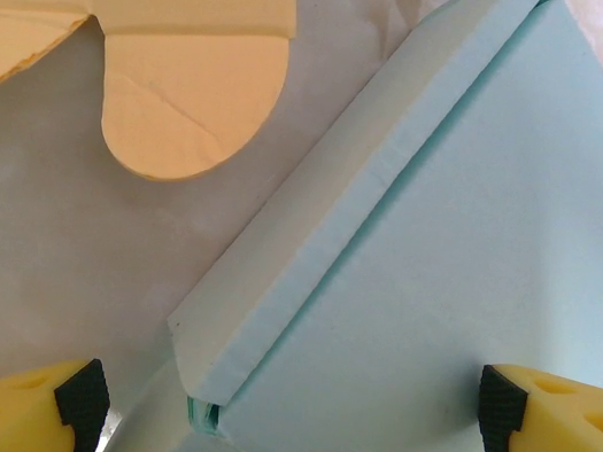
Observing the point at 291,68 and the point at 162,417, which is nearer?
the point at 162,417

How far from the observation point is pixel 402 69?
0.099m

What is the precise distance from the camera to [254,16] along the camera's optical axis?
0.091 metres

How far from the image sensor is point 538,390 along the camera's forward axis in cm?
7.8

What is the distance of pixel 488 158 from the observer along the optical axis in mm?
87

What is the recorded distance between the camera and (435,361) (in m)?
0.089

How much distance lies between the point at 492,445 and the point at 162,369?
0.072 meters

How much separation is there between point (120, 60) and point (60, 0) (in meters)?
0.015

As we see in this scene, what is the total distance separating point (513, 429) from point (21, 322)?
0.328 ft

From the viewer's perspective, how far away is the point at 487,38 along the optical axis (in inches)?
3.23

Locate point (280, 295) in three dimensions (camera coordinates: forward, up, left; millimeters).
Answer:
(74, -11, 3)

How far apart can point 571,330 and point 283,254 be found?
0.230 ft

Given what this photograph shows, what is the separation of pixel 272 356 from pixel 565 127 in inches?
2.90

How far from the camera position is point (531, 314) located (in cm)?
9.7

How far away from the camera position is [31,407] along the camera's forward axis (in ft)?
0.225

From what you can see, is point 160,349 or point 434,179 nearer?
point 434,179

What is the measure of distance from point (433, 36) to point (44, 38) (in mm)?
78

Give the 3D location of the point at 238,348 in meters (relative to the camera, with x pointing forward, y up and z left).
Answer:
(0.072, -0.019, 0.010)

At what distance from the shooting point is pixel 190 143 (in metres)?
0.083

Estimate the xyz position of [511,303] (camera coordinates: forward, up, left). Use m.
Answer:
(0.094, -0.016, -0.043)

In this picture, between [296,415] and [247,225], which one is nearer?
[296,415]
